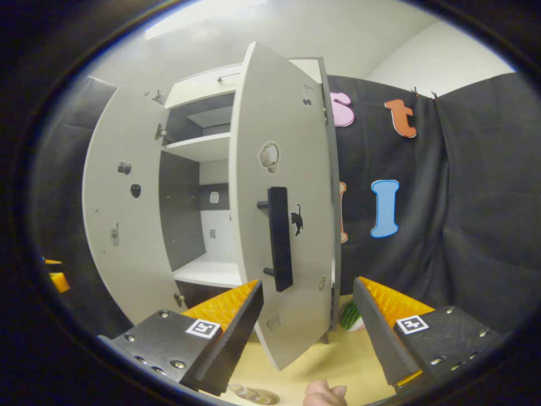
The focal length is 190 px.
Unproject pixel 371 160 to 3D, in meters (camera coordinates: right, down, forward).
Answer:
(0.459, -0.228, 0.717)

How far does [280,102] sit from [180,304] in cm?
69.2

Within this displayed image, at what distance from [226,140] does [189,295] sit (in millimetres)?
599

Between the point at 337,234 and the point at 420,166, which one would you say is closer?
the point at 337,234

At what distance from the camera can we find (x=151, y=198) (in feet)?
1.404

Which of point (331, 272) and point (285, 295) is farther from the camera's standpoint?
point (331, 272)

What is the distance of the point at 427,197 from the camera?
2.187 feet

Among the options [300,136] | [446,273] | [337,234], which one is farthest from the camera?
[446,273]

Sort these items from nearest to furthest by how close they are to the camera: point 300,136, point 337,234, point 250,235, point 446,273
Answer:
point 250,235
point 300,136
point 337,234
point 446,273

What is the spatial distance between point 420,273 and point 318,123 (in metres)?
1.077

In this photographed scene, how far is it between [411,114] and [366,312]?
3.730 ft

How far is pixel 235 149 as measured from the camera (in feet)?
0.729

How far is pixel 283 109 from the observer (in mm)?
287

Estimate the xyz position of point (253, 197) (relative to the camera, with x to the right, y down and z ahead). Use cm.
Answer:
(-2.3, -0.9, 24.2)

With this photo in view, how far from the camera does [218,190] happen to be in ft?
2.380

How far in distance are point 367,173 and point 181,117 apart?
0.822 meters

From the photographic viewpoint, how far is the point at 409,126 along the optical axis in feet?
2.215

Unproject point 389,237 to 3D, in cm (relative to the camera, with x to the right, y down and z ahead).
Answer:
(58.0, 19.3, 72.9)

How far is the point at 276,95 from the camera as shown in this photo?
273 mm

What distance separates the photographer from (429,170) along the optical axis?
0.663 m

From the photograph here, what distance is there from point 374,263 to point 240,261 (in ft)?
2.641

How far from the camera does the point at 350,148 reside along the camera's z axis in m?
0.722

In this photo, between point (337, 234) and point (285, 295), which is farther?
point (337, 234)
